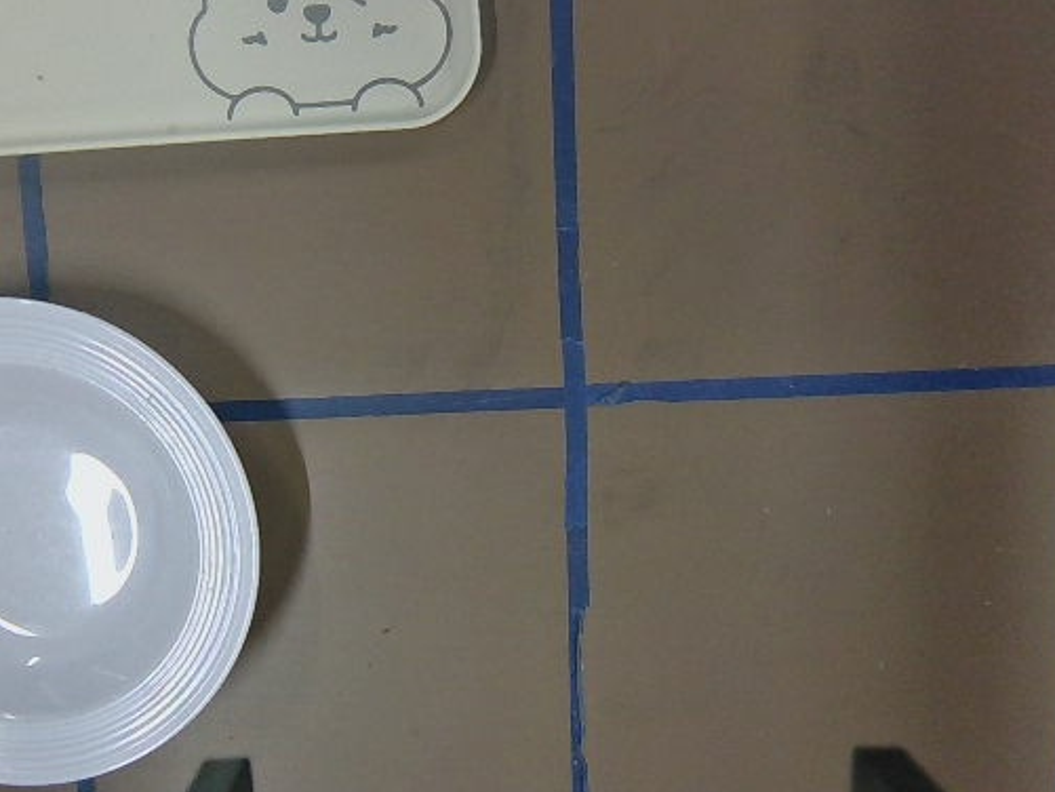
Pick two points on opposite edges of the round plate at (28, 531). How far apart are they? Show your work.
Actual span: about 22.3 cm
Edges: (27, 302), (27, 782)
Span in pixels = 782 - 302 = 480 px
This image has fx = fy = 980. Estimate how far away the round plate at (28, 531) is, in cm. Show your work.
Distance = focal length * actual span / span in pixels = 980 * 22.3 / 480 = 45.5 cm
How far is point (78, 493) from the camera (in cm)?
46.0
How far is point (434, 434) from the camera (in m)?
0.458
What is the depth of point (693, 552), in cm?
46.5
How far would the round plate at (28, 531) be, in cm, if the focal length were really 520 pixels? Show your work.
Distance = focal length * actual span / span in pixels = 520 * 22.3 / 480 = 24.2 cm
